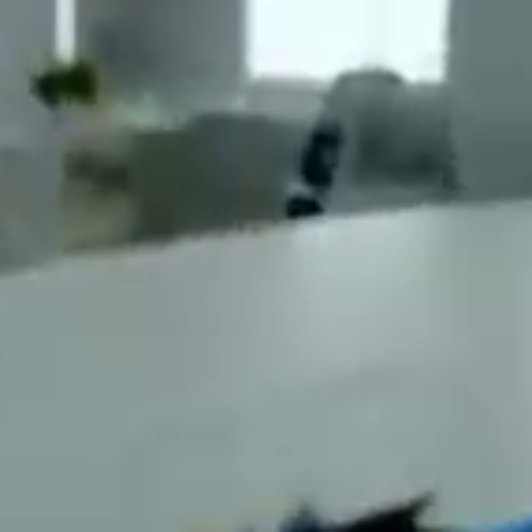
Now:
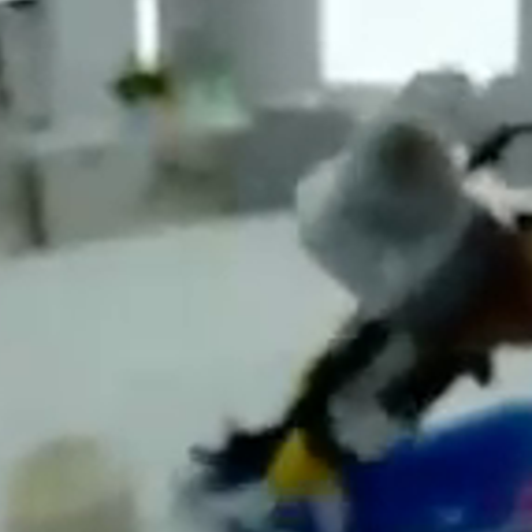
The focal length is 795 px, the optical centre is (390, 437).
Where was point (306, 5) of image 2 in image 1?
[231, 2]
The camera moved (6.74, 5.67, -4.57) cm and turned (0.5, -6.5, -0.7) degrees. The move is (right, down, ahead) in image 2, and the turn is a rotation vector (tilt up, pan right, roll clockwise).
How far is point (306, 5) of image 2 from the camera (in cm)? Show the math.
In image 1: (231, 2)
Lens distortion: too large to triangulate
Depth by eye ≈ 446.1 cm
